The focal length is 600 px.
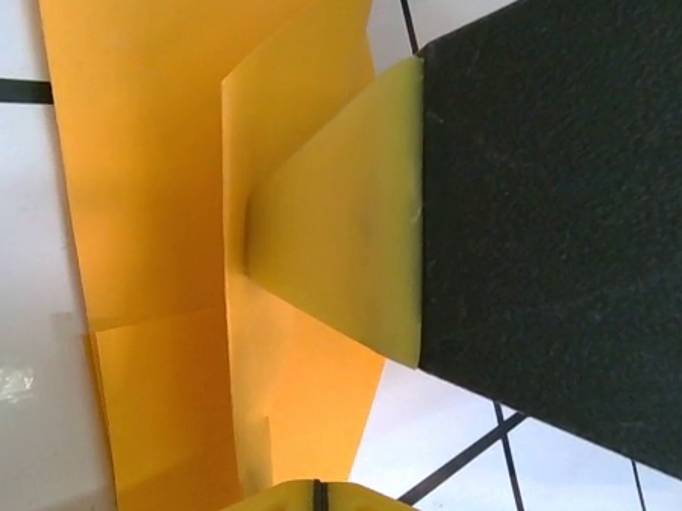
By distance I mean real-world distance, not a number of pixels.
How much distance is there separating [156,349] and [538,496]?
5.76 inches

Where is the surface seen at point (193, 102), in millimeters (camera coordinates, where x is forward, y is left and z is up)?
(122, 30, 31)

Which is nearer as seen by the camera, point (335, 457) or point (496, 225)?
point (496, 225)

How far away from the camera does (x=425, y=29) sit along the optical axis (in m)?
0.195

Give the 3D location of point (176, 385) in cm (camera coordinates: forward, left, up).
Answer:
(10.6, 3.0, -2.4)

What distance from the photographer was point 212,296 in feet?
0.380

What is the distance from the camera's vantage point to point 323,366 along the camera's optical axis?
0.133 meters

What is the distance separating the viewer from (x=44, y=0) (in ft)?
0.335

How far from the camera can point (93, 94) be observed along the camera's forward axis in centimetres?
10.6

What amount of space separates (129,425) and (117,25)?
0.240 feet

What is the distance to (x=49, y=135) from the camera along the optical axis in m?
0.099

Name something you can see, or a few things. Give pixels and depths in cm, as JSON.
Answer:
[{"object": "paper", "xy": [149, 153], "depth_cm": 11.2}]

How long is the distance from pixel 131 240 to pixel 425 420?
0.092m

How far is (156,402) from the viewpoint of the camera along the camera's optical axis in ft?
0.337

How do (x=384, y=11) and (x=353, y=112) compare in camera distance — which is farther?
(x=384, y=11)

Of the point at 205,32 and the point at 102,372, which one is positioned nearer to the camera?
the point at 102,372

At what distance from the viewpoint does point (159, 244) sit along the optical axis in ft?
0.359
